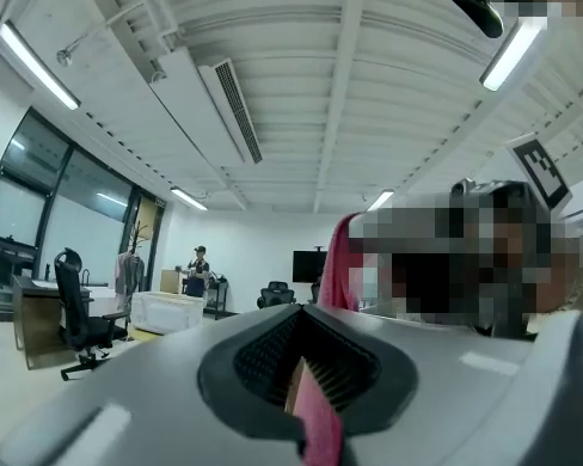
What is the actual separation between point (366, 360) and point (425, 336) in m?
0.029

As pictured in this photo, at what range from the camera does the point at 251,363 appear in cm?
6.7

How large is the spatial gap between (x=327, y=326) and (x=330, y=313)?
0.012m

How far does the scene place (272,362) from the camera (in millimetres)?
82

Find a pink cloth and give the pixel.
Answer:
[324, 439]

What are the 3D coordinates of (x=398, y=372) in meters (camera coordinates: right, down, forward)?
(0.034, 0.046, 0.046)

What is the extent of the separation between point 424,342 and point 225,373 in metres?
0.075

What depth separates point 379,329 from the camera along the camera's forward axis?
7.4 centimetres

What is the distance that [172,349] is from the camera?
0.188 feet

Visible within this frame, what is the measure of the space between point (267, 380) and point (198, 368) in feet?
0.139

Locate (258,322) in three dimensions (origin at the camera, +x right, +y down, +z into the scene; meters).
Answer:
(-0.016, 0.044, 0.084)

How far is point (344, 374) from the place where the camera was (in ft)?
0.231

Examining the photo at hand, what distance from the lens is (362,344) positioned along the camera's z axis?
65 mm

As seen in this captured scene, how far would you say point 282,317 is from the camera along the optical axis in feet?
0.303

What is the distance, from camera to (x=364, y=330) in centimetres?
7.4
